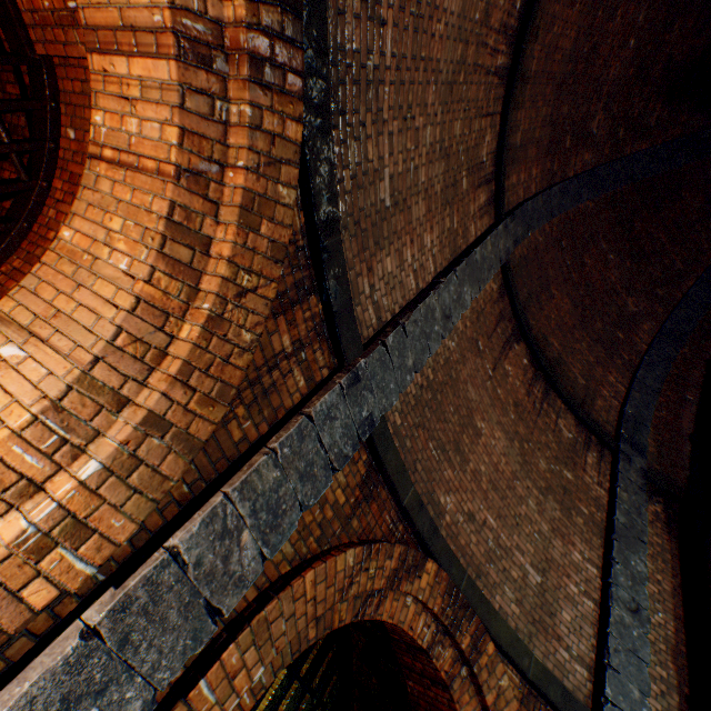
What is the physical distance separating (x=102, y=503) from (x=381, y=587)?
2662 millimetres

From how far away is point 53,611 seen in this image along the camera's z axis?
5.32 ft

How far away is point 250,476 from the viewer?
222 centimetres

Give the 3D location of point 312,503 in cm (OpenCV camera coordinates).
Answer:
(-32, 112, 269)

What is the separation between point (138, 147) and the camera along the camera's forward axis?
1.82 metres

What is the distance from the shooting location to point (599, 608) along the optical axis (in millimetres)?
5305

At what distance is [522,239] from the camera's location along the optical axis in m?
7.24

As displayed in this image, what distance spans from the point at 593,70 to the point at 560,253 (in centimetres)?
367

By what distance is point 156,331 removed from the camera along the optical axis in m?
1.82

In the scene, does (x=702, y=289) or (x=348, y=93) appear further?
(x=702, y=289)

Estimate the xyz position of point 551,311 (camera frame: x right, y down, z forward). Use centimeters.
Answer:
(465, -104, 844)

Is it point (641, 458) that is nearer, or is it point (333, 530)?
point (333, 530)

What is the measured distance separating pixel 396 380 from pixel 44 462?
270cm

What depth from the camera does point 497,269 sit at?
6090 mm

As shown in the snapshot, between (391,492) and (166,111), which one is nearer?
(166,111)

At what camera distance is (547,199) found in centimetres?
779

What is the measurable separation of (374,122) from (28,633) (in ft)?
12.4

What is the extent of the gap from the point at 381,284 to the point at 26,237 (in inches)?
135

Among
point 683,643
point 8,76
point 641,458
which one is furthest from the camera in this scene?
point 641,458

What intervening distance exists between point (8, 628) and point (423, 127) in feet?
15.0

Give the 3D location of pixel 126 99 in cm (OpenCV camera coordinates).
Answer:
(-117, -130, 181)

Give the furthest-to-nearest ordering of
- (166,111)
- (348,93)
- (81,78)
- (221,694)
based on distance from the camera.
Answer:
(81,78) > (348,93) > (221,694) > (166,111)

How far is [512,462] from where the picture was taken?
5.77 m
